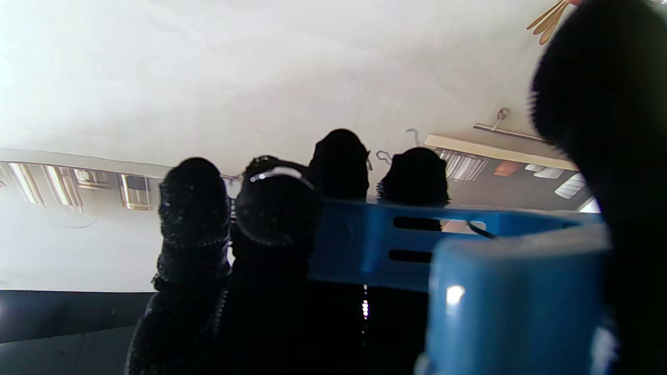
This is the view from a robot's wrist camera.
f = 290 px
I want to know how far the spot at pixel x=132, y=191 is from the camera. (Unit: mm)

~634 mm

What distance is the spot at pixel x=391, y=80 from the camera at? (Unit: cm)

~59.2 cm

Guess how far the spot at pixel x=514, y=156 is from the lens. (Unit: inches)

~30.9 in

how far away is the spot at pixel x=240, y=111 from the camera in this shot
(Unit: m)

~0.576 m

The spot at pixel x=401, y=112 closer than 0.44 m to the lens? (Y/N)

N

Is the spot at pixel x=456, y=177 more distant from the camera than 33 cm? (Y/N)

Y

